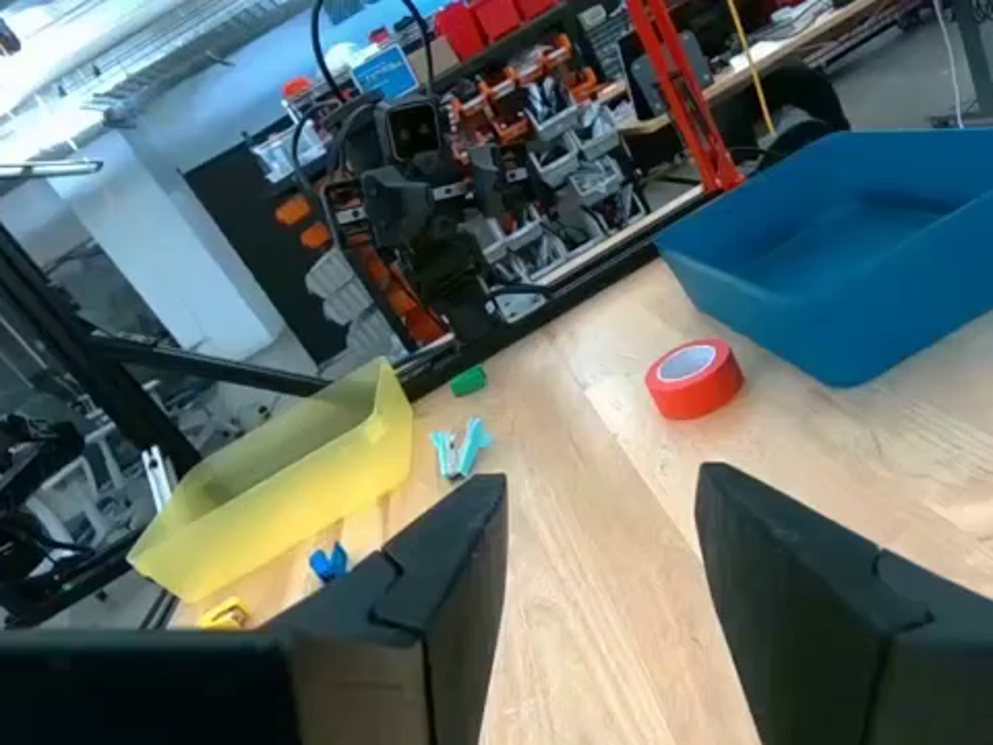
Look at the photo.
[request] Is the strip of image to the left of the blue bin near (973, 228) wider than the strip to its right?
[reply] yes
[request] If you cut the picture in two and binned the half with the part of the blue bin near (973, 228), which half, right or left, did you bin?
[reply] right
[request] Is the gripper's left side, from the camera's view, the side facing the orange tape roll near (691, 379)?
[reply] no
